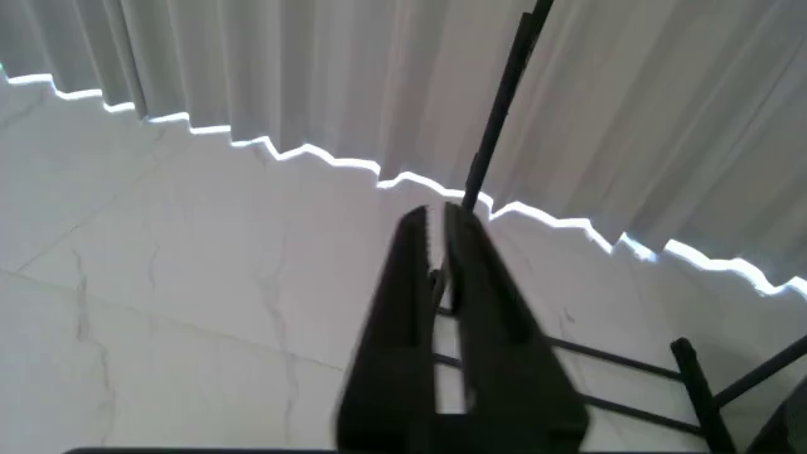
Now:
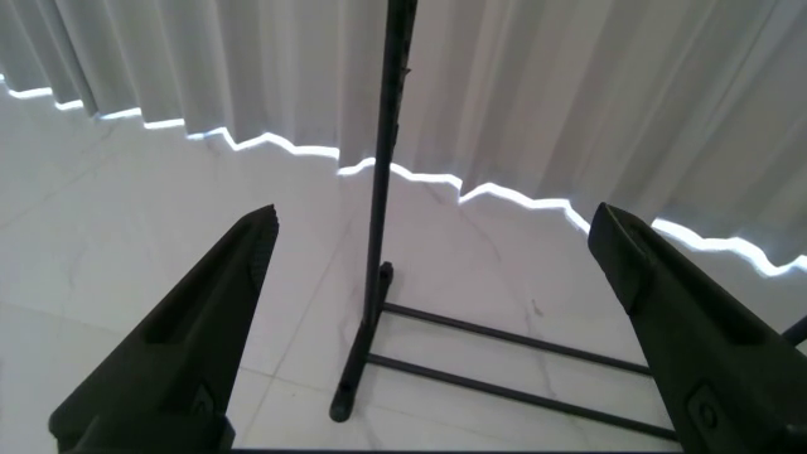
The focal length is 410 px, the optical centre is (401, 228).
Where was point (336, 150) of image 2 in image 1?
[374, 164]
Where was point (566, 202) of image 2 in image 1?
[588, 222]
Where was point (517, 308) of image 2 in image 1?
[552, 317]
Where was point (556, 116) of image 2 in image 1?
[586, 143]
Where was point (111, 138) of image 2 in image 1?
[163, 140]
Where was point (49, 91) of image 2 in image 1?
[99, 93]
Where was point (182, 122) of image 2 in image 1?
[228, 129]
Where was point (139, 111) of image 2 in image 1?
[186, 116]
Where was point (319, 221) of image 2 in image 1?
[368, 230]
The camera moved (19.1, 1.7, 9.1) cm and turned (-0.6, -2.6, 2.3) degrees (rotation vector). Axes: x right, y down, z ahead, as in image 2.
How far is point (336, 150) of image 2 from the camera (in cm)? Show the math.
In image 1: (374, 164)
Lens distortion: small
Corrected for the turn = (374, 164) rotated by (0.6, 2.6, -2.3) degrees = (390, 160)
Disparity in x = 390 - 336 = 54 px
Pixels from centre = 390 - 401 = -11 px
Depth = (focal length * move right - pixels from centre * move ahead) / disparity = (410 * 19.1 - (-11) * 9.1) / 54 = (7831 - (-100.1)) / 54 = 7931.1 / 54 = 146.9 cm
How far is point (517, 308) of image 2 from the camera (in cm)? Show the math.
In image 1: (552, 317)
Lens distortion: small
Corrected for the turn = (552, 317) rotated by (0.6, 2.6, -2.3) degrees = (577, 307)
Disparity in x = 577 - 517 = 60 px
Pixels from centre = 577 - 401 = 176 px
Depth = (focal length * move right - pixels from centre * move ahead) / disparity = (410 * 19.1 - 176 * 9.1) / 60 = (7831 - 1601.6) / 60 = 6229.4 / 60 = 103.8 cm
